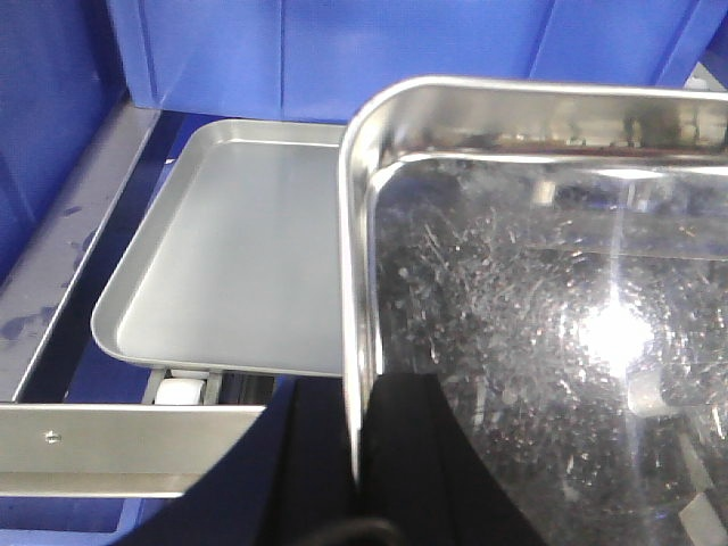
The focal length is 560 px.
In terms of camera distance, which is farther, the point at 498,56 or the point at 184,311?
the point at 498,56

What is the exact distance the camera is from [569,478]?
0.545 ft

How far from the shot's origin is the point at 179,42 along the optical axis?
1.472 ft

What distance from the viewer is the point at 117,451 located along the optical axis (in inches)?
11.36

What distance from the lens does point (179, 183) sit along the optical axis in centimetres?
43.7

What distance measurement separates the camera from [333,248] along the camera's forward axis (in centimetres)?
40.0

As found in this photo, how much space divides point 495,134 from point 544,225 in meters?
0.04

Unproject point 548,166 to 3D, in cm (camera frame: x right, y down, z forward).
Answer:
(7.9, -3.3, 22.4)

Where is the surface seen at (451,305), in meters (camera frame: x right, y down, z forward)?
(0.034, 0.020, 0.192)

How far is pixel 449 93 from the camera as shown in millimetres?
195

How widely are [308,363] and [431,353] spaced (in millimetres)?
156

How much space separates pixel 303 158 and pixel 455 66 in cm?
14.9

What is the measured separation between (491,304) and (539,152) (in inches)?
2.71

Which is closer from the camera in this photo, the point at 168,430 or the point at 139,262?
the point at 168,430

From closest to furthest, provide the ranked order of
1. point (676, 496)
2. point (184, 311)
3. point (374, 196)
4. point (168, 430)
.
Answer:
point (676, 496) → point (374, 196) → point (168, 430) → point (184, 311)

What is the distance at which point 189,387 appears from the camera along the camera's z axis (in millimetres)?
315

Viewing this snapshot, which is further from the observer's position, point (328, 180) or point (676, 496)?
point (328, 180)

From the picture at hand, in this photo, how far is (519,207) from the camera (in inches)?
8.53

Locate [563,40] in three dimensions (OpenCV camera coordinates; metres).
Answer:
(0.173, -0.169, 0.460)

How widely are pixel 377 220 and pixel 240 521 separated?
0.15 metres

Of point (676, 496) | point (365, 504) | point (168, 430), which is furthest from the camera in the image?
point (168, 430)

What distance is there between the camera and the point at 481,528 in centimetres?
6.9

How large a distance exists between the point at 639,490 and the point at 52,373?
0.29 m
